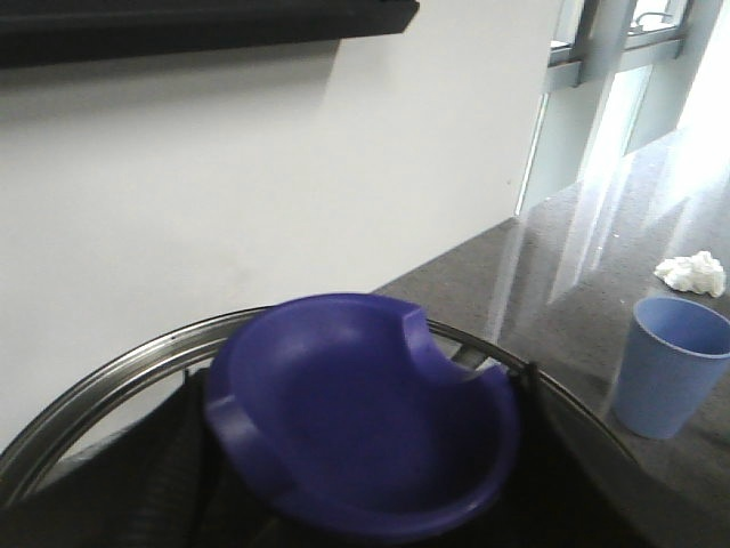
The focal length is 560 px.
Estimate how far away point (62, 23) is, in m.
0.265
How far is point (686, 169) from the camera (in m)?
1.020
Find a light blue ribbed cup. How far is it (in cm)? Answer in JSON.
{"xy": [657, 368], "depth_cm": 43.9}
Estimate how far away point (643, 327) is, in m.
0.447
